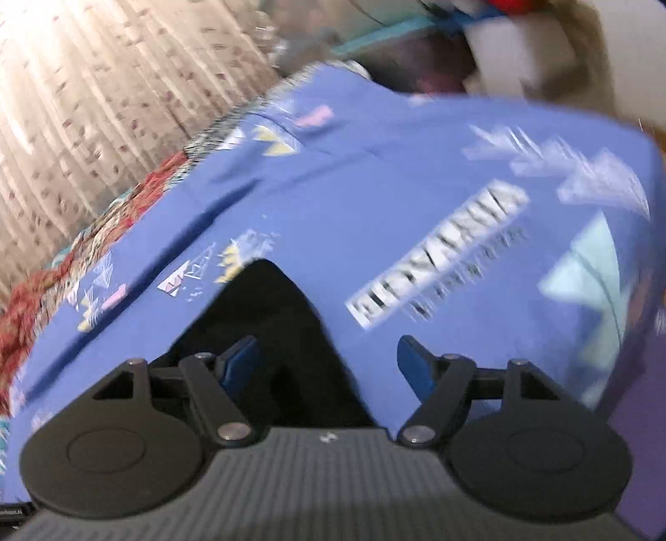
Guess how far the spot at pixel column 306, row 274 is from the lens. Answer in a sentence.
The depth of the spot at pixel column 306, row 274 is 26.5 centimeters.
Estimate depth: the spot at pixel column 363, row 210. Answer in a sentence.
Along the camera's viewing axis, the spot at pixel column 363, row 210 is 28.8 centimeters out.
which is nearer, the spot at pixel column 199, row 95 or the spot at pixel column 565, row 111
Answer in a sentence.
Of the spot at pixel column 199, row 95 and the spot at pixel column 565, row 111, nearest the camera position is the spot at pixel column 565, row 111.
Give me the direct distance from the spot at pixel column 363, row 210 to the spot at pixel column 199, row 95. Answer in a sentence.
A straight line from the spot at pixel column 363, row 210 to the spot at pixel column 199, row 95 would be 123.4 centimeters long.
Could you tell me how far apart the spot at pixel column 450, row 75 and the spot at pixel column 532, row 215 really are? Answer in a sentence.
The direct distance between the spot at pixel column 450, row 75 and the spot at pixel column 532, row 215 works out to 46.9 centimeters.
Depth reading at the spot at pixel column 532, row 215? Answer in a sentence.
The spot at pixel column 532, row 215 lies at roughly 18.1 centimeters from the camera.
